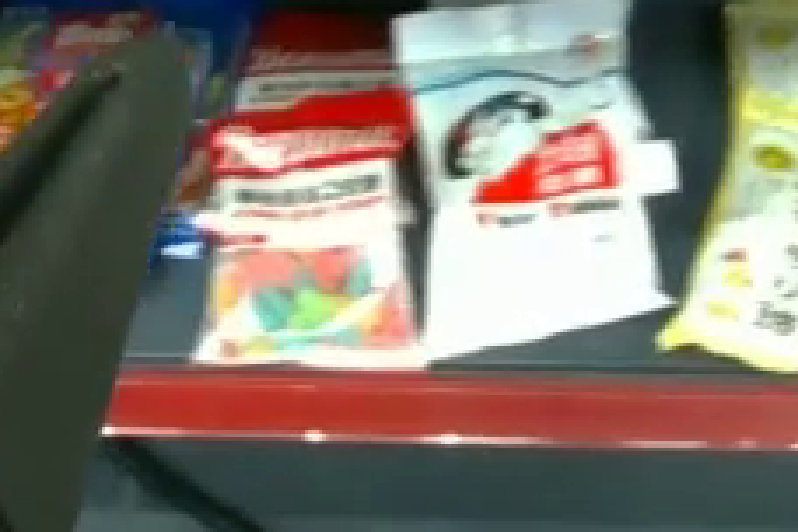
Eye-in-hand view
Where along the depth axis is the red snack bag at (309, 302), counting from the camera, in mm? 645 mm
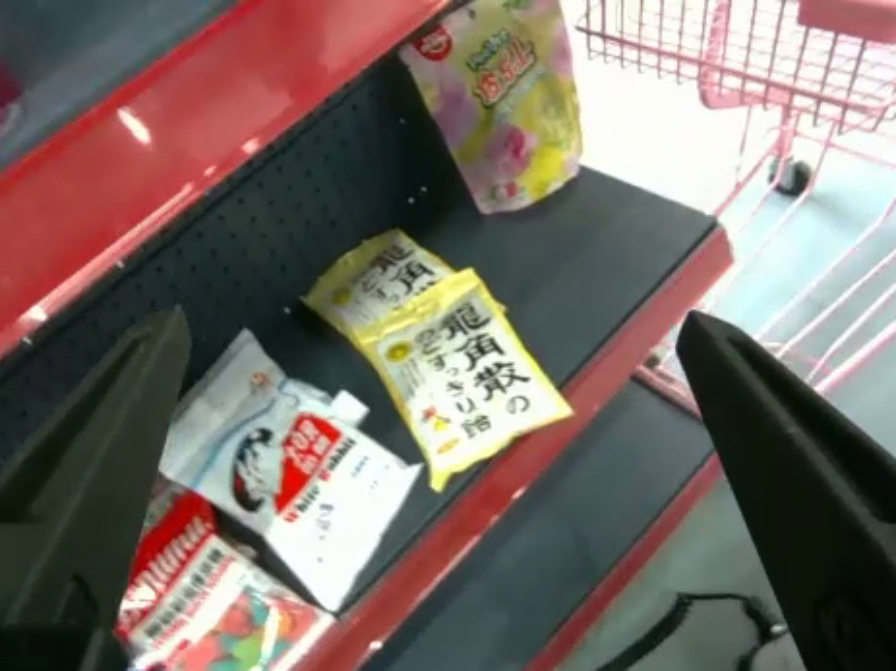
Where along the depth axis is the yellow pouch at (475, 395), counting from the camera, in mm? 556 mm
